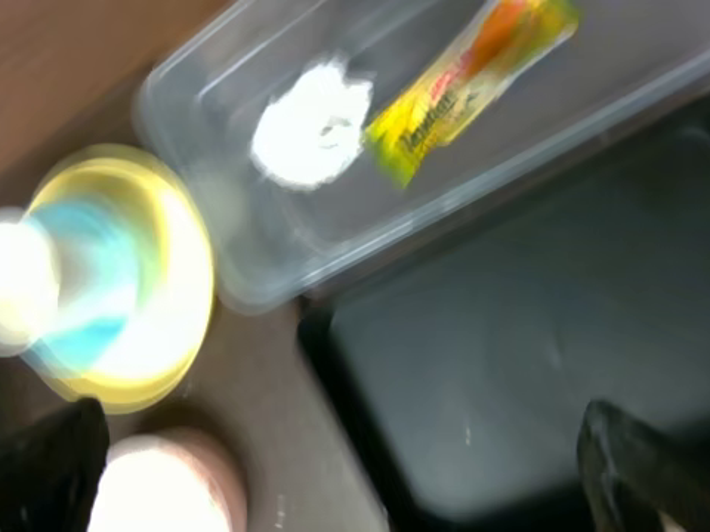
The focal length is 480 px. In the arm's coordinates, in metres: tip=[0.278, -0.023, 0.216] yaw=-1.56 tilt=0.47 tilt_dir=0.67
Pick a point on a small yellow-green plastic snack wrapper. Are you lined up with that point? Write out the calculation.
Small yellow-green plastic snack wrapper: pixel (516, 30)
Going straight down, the gripper lands at: (442, 300)
Gap right in the picture ~ 0.041 m
Gap up in the picture ~ 0.153 m
Picture right, in the arm's axes = (cos(yaw), sin(yaw)) = (cos(-1.56), sin(-1.56)) = (0.011, -1.000)
Picture up, in the arm's axes = (-sin(yaw), cos(yaw)) = (1.000, 0.011)
Move = gap right * picture right + gap up * picture up = 0.041 * (0.011, -1.000) + 0.153 * (1.000, 0.011) = (0.153, -0.039) m
Goal = tip + move = (0.278, -0.023) + (0.153, -0.039) = (0.431, -0.062) m
Distance to move = sqrt(0.153**2 + (-0.039)**2) = 0.158 m
Lined up (within 0.02 m)? 0.158 >= 0.02, so no
